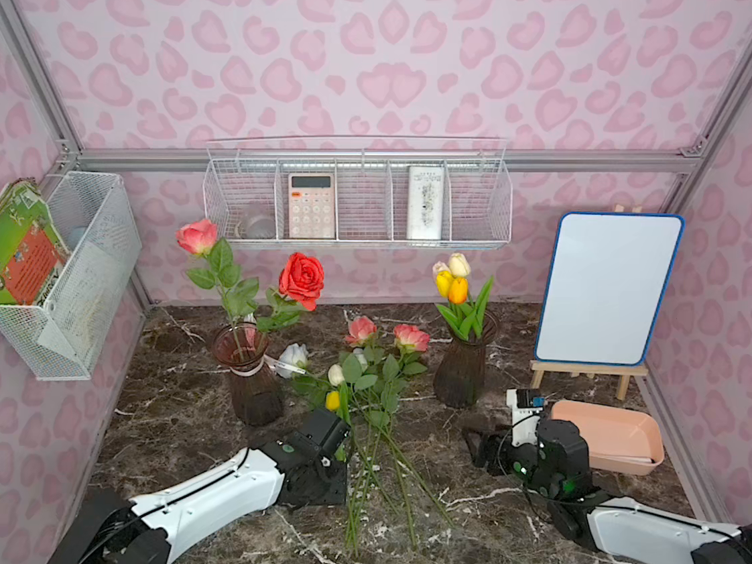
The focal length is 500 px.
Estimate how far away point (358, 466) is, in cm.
95.4
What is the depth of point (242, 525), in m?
0.887
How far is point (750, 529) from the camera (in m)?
0.477
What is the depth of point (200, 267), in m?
0.858
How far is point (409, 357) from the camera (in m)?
1.089
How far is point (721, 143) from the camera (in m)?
0.928
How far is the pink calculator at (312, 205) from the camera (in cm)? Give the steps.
Edge pixels: (312, 171), (312, 239)
True size ≈ 13.0 cm
Apparent size = 239 - 171 = 68 px
Depth = focal length × true size / apparent size = 500 × 13.0 / 68 = 95.6 cm
